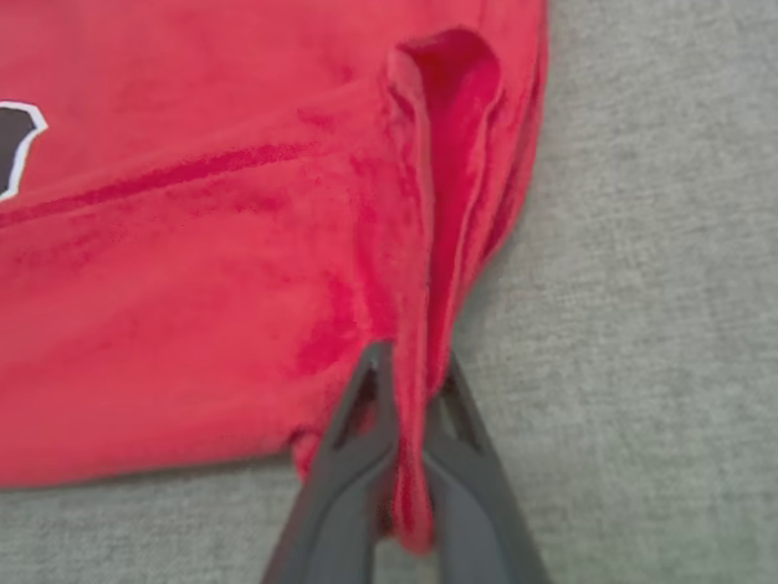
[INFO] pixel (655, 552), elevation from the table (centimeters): 0.0
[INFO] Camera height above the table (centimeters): 10.1
